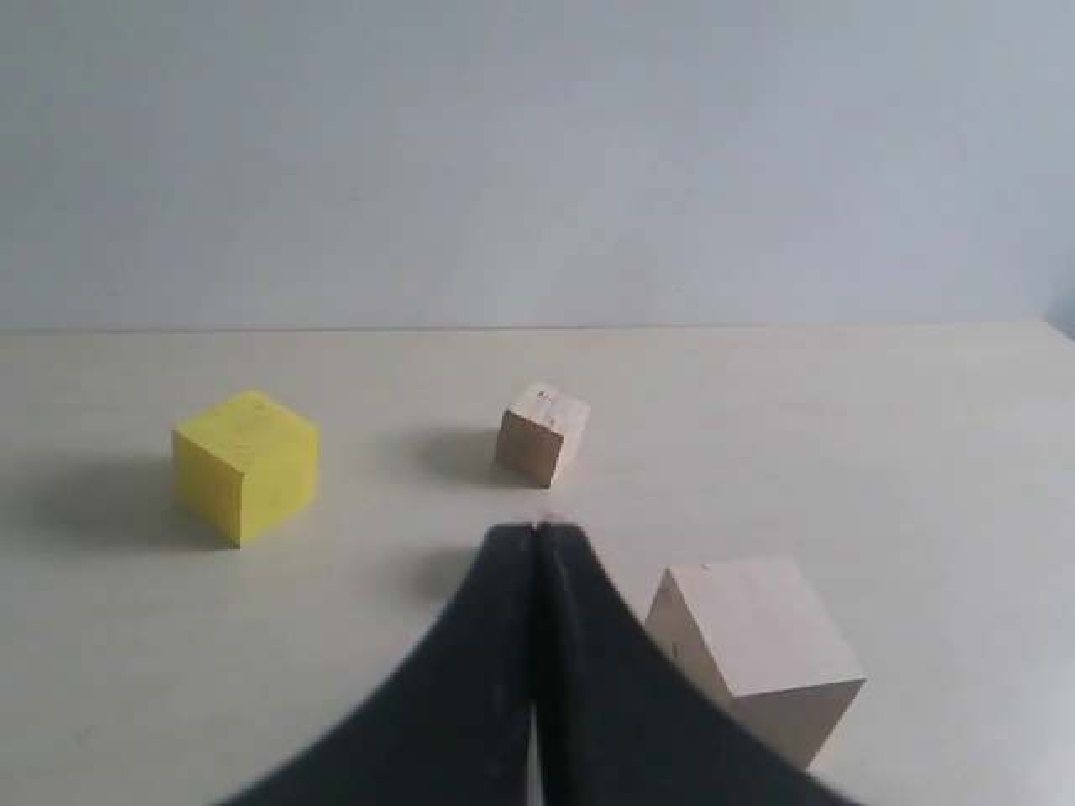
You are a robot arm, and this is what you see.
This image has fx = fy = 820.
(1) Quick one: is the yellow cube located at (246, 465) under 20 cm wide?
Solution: yes
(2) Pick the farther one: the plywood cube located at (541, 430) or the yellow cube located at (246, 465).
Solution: the plywood cube
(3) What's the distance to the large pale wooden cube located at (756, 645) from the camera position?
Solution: 41.3 cm
